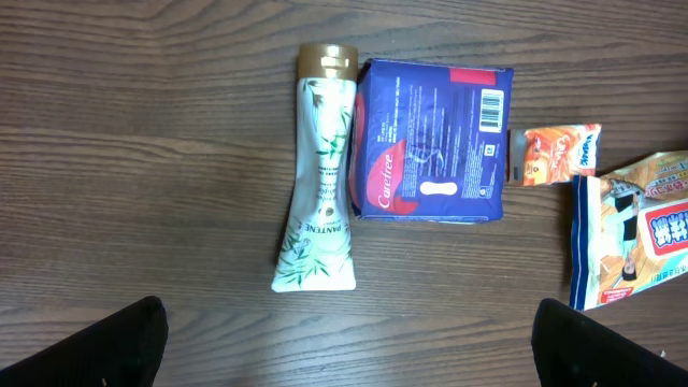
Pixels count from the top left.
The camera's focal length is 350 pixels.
Prompt: Listing them left to right as the camera sees them, which should I name first, the snack packet @ (629, 234) or the blue pack?
Response: the blue pack

Prompt: Taking the top-left corner as the origin, which would have the maximum y pixel coordinate, the snack packet @ (629, 234) or the blue pack?
Response: the snack packet

Prompt: If the arm slides the blue pack to the right in the image, does that move it away from or toward the snack packet @ (629, 234)?
Response: toward

